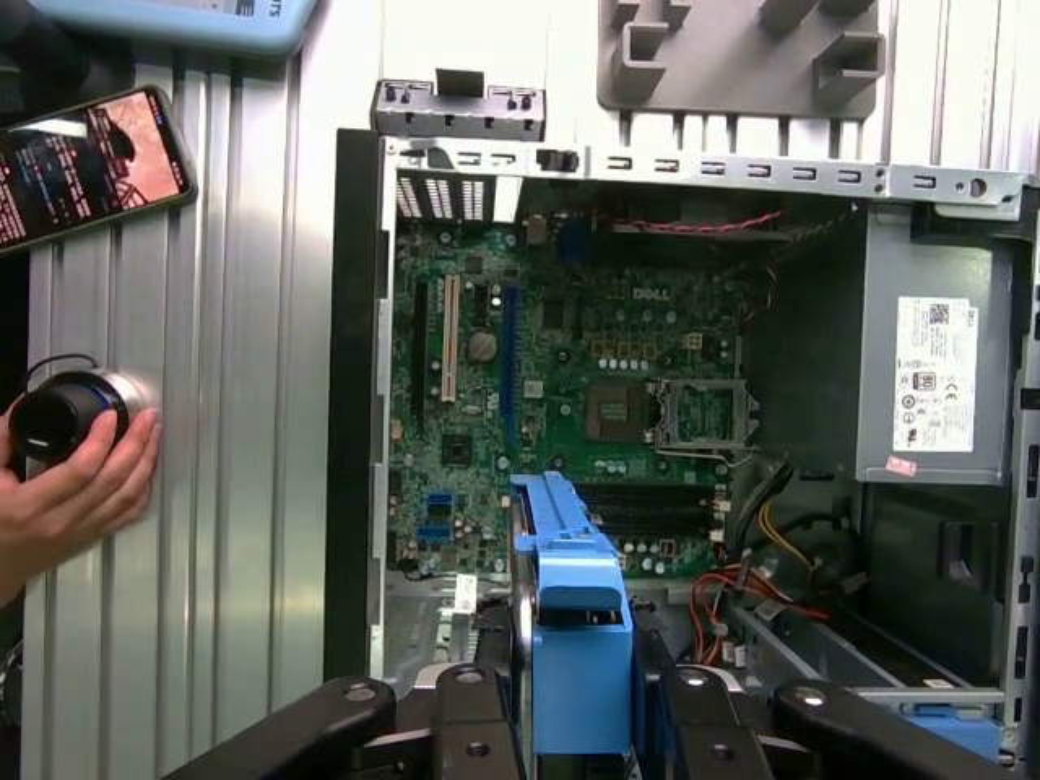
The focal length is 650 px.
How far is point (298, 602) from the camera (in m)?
0.465
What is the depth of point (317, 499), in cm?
46.4
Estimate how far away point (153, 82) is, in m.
0.449
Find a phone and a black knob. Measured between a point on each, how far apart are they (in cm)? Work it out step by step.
Phone: at (91, 163), depth ≈ 43.8 cm
Black knob: at (57, 418), depth ≈ 40.5 cm
Offset across the image ≈ 17.5 cm
Depth offset = 43.8 − 40.5 = 3.3 cm
Straight-line distance = √(offset across the image² + depth offset²) = √(17.5² + 3.3²) = 17.8 cm
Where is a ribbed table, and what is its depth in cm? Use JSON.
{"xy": [246, 408], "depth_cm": 46.0}
